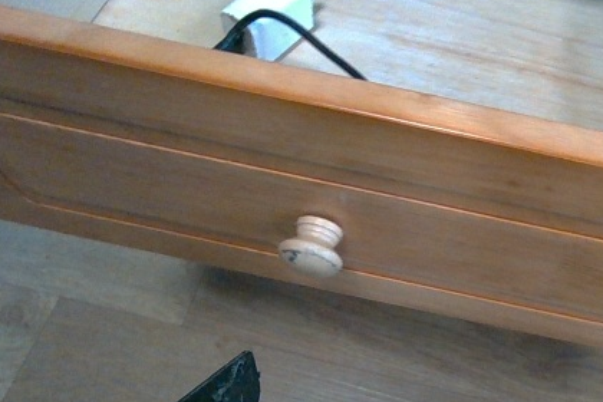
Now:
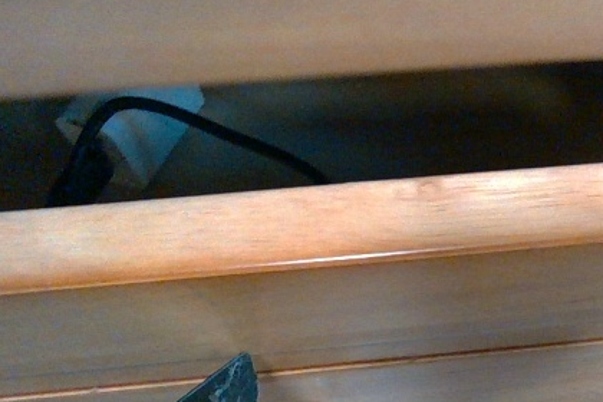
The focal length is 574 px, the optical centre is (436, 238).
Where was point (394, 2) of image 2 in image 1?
out of view
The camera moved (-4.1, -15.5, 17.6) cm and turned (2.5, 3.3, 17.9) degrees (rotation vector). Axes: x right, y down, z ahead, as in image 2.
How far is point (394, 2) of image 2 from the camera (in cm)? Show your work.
In image 1: out of view, so can't triangulate
Depth by eye ≈ 8.1 cm
